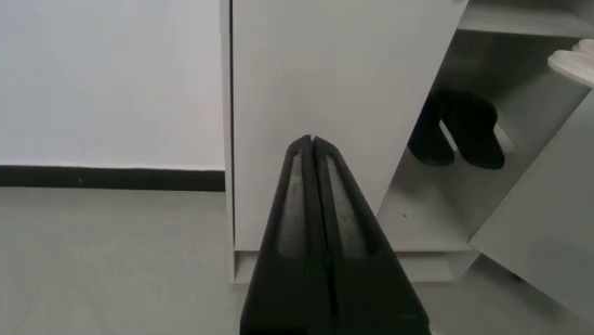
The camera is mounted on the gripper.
Distance of pixel (176, 185) from the lens? Give it in mm. Answer in JSON.
Answer: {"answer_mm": 849}
Farther one, pixel (89, 8) or pixel (364, 134)? Answer in JSON.
Answer: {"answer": "pixel (89, 8)"}
Could you estimate how far pixel (582, 235) is from the camera? Give it in mm. Answer in JSON.
Answer: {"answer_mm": 559}
What's the camera depth reading for pixel (1, 46)? Give it in mm. Answer in JSON.
Answer: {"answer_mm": 599}
How far back from the lens is pixel (187, 142)? Give it in mm. Answer in JSON.
Answer: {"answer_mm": 778}
